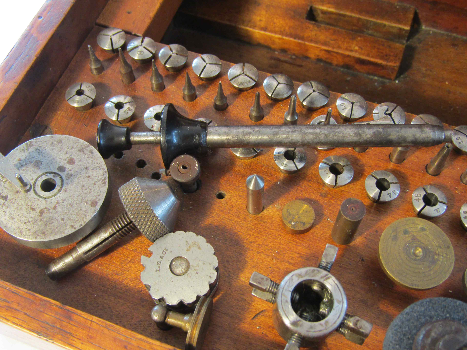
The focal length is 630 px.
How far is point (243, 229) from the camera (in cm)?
20.5
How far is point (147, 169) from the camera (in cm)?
21.8
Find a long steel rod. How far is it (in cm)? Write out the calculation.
Position in the image: (314, 136)
Opposite edges: (130, 138), (450, 136)
Apparent span = √((450 - 130)² + (138 - 136)²) = 320 px
Physical span ≈ 10.4 cm
Distance = focal length × physical span / apparent span = 630 × 10.4 / 320 = 20.5 cm
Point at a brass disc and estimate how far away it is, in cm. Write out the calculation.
Position in the image: (416, 254)
Opposite edges: (382, 233), (449, 273)
Apparent span = √((449 - 382)² + (273 - 233)²) = 78 px
Physical span ≈ 2.4 cm
Distance = focal length × physical span / apparent span = 630 × 2.4 / 78 = 19.4 cm
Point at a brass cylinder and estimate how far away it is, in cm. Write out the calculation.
Position in the image: (348, 220)
Opposite edges: (337, 243), (357, 199)
Apparent span = √((357 - 337)² + (243 - 199)²) = 48 px
Physical span ≈ 1.5 cm
Distance = focal length × physical span / apparent span = 630 × 1.5 / 48 = 19.7 cm
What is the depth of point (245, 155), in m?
0.217
